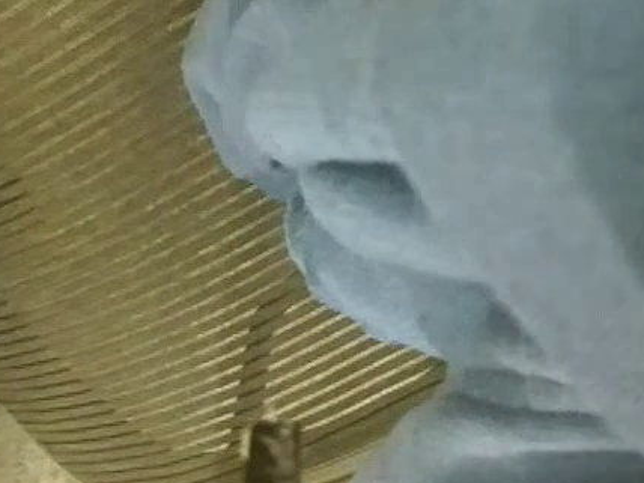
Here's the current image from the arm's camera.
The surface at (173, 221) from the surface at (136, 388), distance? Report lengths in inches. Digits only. 6.0
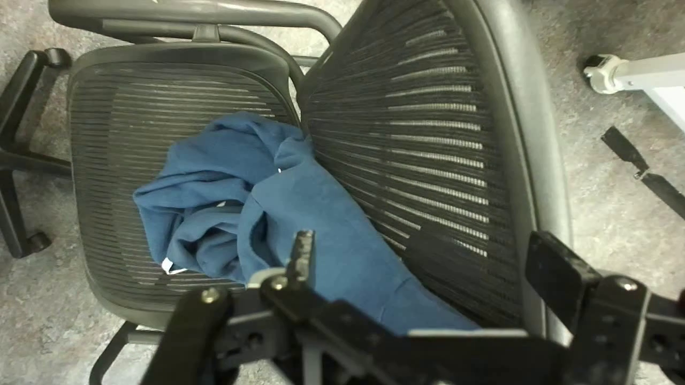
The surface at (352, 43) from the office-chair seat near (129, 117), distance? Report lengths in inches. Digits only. 21.1
